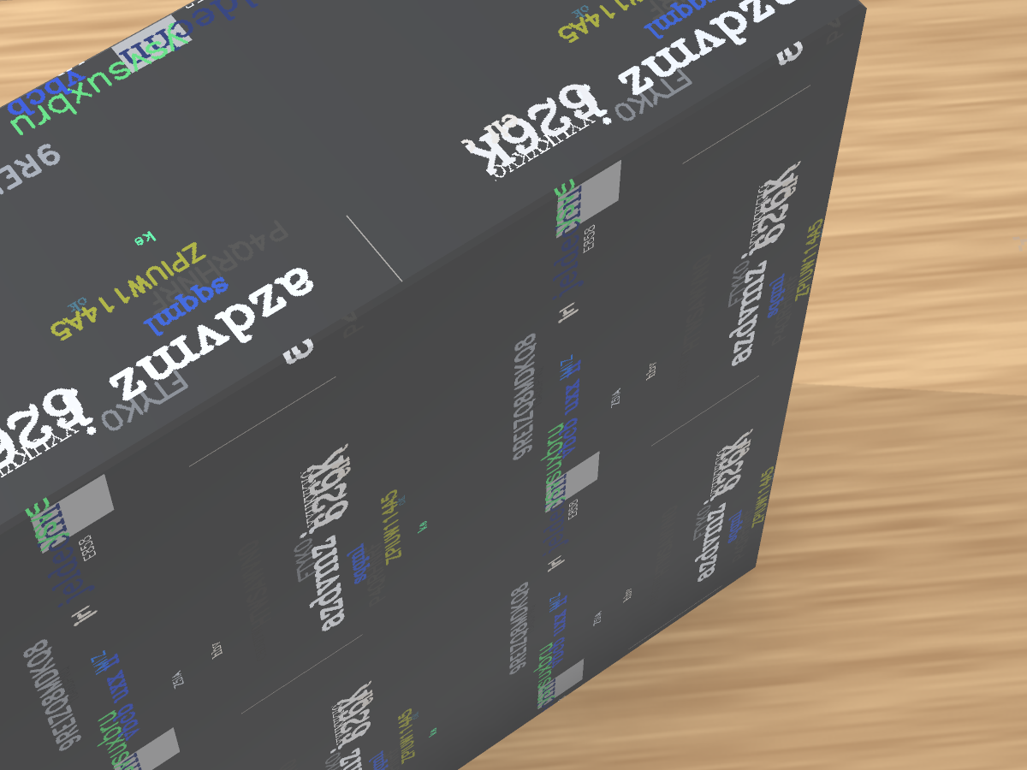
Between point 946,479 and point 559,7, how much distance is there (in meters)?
0.210

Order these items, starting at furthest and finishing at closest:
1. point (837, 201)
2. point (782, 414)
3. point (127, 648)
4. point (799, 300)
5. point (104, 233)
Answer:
1. point (837, 201)
2. point (782, 414)
3. point (799, 300)
4. point (127, 648)
5. point (104, 233)

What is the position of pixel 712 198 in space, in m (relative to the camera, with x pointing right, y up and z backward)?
(0.031, 0.029, -0.400)

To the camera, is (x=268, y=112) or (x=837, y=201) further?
(x=837, y=201)

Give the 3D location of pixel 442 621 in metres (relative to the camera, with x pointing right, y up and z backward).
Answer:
(-0.013, -0.042, -0.459)

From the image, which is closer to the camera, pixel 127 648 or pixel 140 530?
pixel 140 530

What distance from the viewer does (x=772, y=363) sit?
0.466 meters

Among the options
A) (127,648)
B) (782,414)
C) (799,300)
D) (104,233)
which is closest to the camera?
(104,233)

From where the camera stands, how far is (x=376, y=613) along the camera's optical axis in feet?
1.436

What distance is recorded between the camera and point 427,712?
488 mm

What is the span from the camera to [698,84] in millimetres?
376

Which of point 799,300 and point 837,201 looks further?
point 837,201

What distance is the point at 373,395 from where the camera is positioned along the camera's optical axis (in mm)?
377

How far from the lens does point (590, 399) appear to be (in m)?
0.428

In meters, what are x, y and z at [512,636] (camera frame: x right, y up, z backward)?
(0.000, -0.047, -0.486)

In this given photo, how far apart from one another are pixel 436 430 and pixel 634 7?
0.071 m

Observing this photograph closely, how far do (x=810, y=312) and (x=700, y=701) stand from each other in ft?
0.322

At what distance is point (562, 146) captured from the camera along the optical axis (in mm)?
371

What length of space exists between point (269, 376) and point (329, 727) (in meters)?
0.125

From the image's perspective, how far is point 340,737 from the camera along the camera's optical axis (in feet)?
1.540

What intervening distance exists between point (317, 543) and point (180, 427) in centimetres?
5.9

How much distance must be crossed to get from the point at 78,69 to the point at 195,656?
0.308ft

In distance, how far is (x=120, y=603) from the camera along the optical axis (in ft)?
1.232
